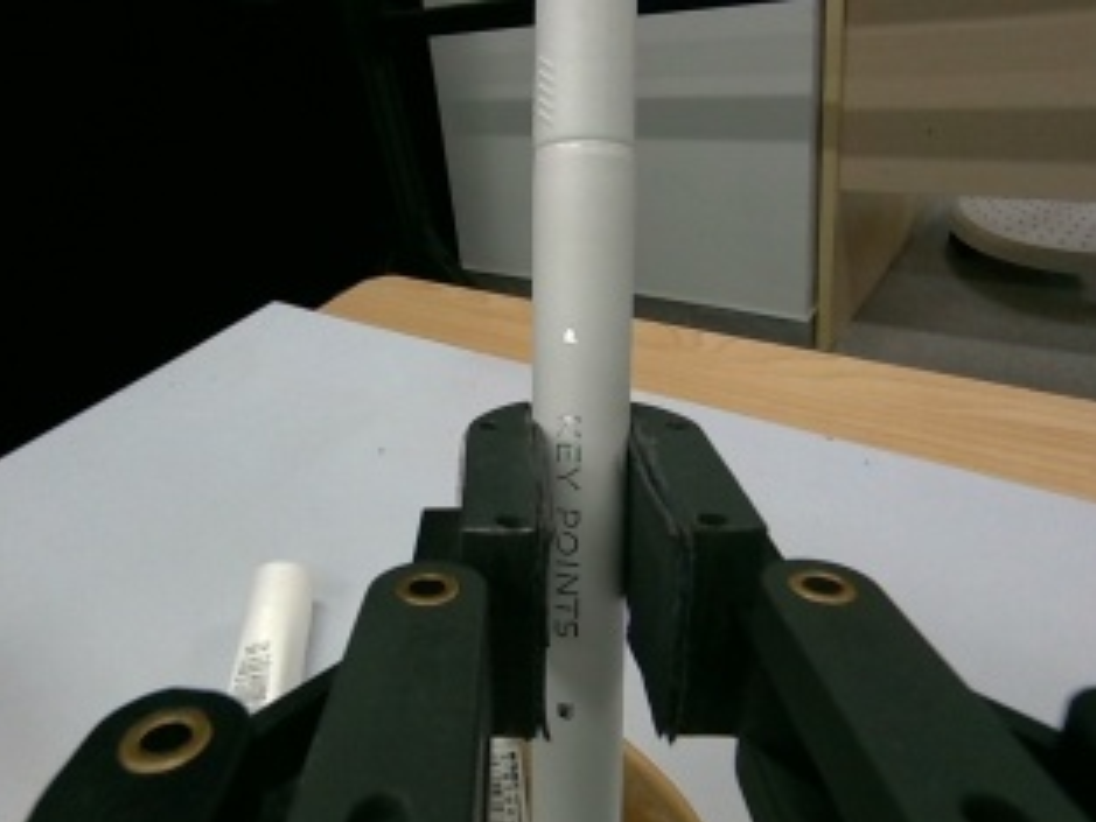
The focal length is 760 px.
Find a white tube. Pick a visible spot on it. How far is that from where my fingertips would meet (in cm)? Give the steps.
Where the fingertips would meet: at (570, 463), depth ≈ 11.2 cm
White tube: at (278, 620), depth ≈ 26.6 cm
Forward = object depth - fingertip depth = 26.6 - 11.2 = 15.4 cm
Right of the fingertips ≈ -9.0 cm
Down from the fingertips ≈ 6.4 cm
Distance = √(forward² + right² + down²) = √(15.4² + (-9.0)² + 6.4²) = 19.0 cm
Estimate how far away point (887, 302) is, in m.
1.621
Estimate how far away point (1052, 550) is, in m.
0.256
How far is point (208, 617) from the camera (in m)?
0.306
